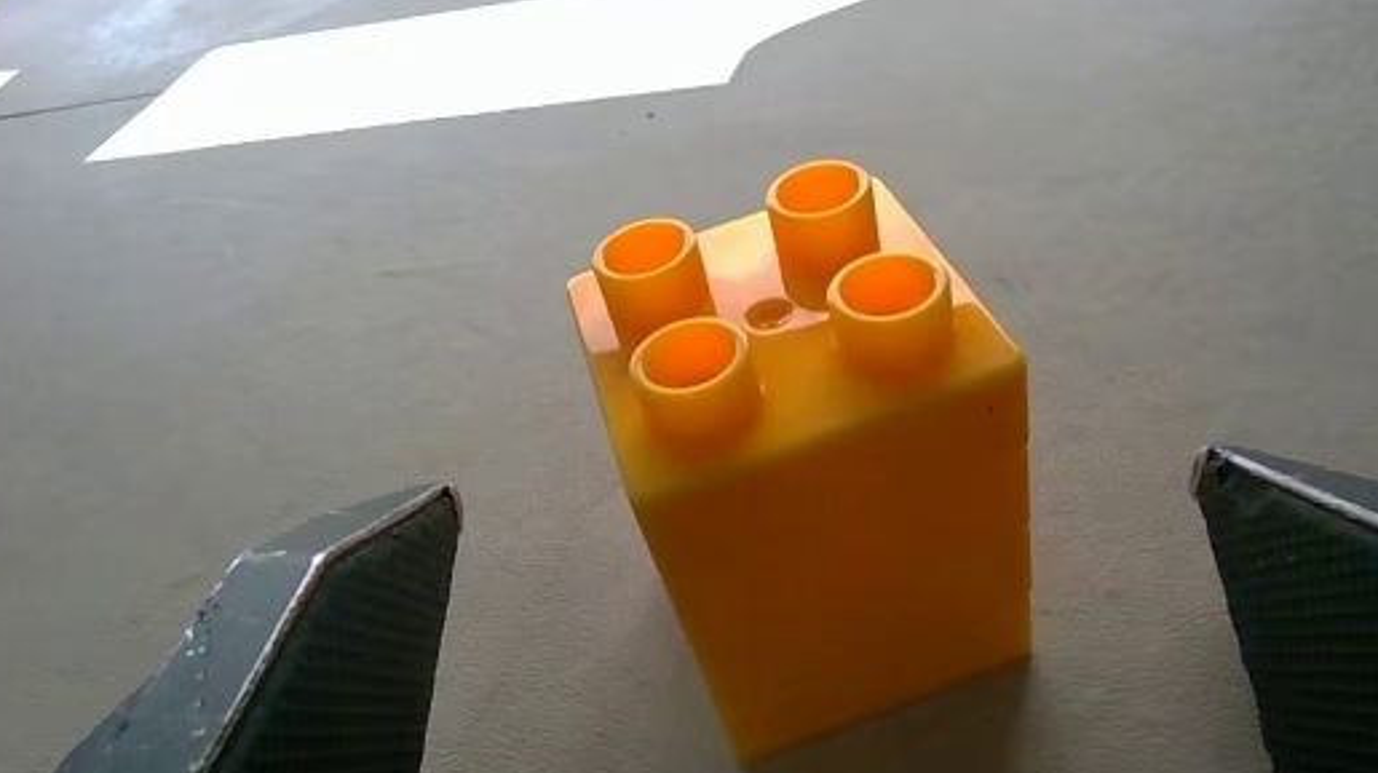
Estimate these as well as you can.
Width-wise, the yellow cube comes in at 32 millimeters.
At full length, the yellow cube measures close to 50 millimeters.
